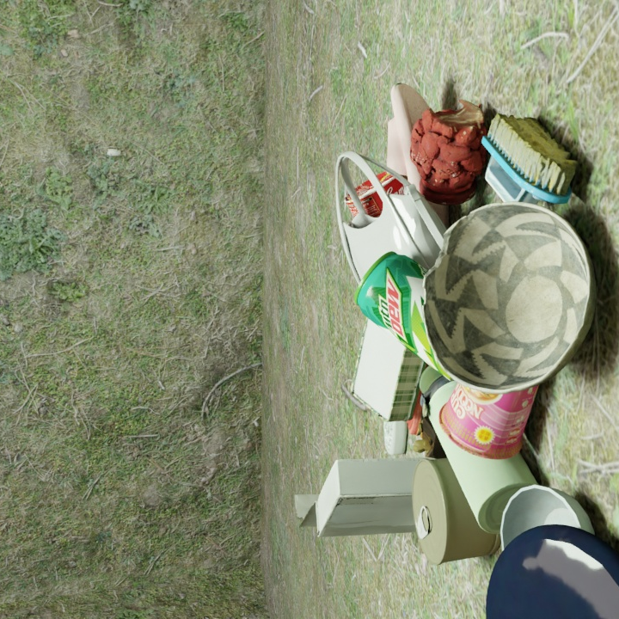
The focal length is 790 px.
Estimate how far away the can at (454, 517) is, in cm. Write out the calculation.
Opposite edges: (421, 459), (484, 556)
Actual size parallel to the image plane: about 14.4 cm
Size in pixels = sqrt((484 - 421)^2 + (556 - 459)^2) = 116 px
Distance = focal length * actual size / size in pixels = 790 * 14.4 / 116 = 98.1 cm
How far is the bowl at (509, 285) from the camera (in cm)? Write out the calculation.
Opposite edges: (509, 202), (509, 392)
Actual size parallel to the image plane: about 17.9 cm
Size in pixels = 392 - 202 = 190 px
Distance = focal length * actual size / size in pixels = 790 * 17.9 / 190 = 74.4 cm
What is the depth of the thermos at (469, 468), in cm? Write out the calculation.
Opposite edges: (424, 371), (501, 526)
Actual size parallel to the image plane: about 19.9 cm
Size in pixels = sqrt((501 - 424)^2 + (526 - 371)^2) = 173 px
Distance = focal length * actual size / size in pixels = 790 * 19.9 / 173 = 90.9 cm
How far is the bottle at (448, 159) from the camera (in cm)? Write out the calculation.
Opposite edges: (460, 100), (460, 204)
Actual size parallel to the image plane: about 12.3 cm
Size in pixels = 204 - 100 = 104 px
Distance = focal length * actual size / size in pixels = 790 * 12.3 / 104 = 93.4 cm
